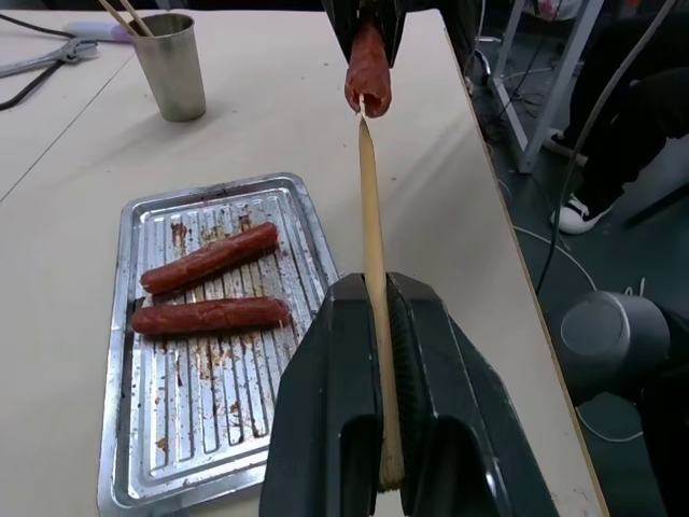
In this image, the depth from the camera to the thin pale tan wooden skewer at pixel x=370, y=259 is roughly 96 mm.
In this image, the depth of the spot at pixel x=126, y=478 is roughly 190 mm.
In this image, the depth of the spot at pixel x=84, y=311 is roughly 259 mm.
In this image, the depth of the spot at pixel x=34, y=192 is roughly 348 mm.
